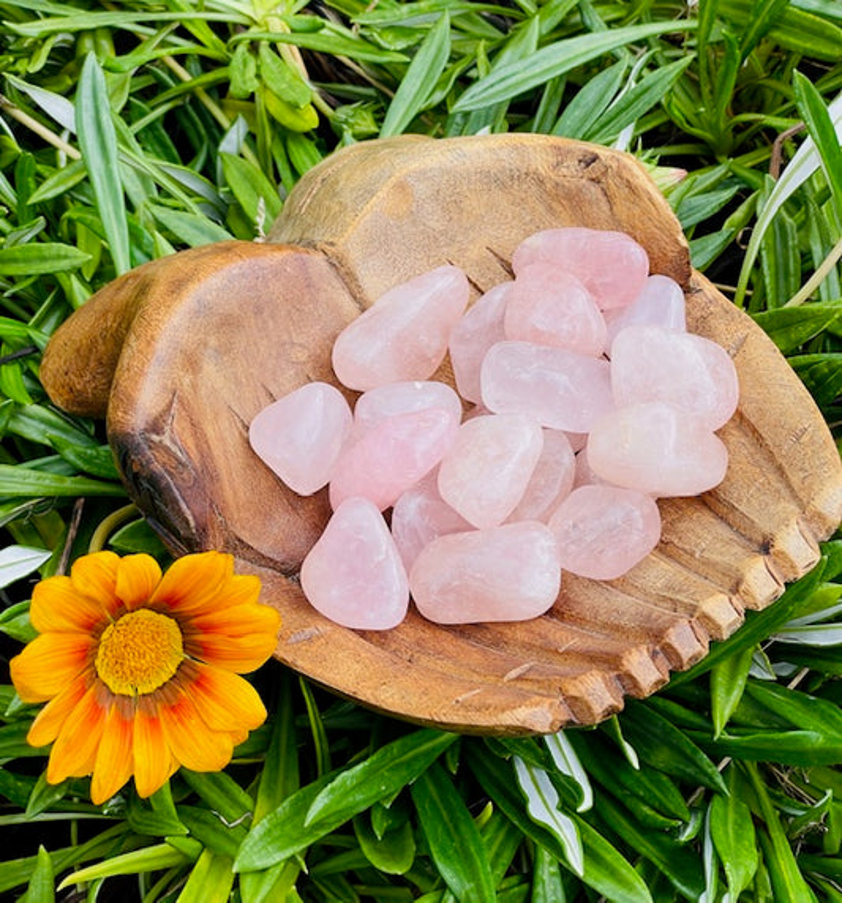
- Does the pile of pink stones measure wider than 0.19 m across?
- No
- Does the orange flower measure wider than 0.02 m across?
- Yes
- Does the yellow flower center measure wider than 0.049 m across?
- No
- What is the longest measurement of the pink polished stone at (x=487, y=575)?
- Estimated 0.033 m.
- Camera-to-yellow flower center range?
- 0.366 m or so.
